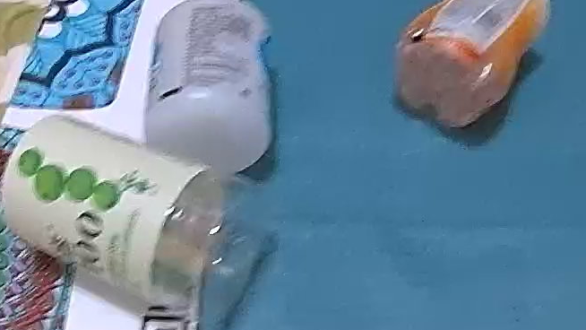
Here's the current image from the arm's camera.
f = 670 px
If this image were projected onto a see-through screen, is the orange cup at pixel [470, 38] on the right or left for viewers on the projector's side?
Answer:
right
With x increasing rightward, is the step dx from the image centre to the teal cloth at pixel [426, 280] positive?
Answer:
yes
In the camera's view, which way would the white cup at pixel [206, 82] need to slide to line up with the orange cup at pixel [470, 38]: right or left?
Answer:
right
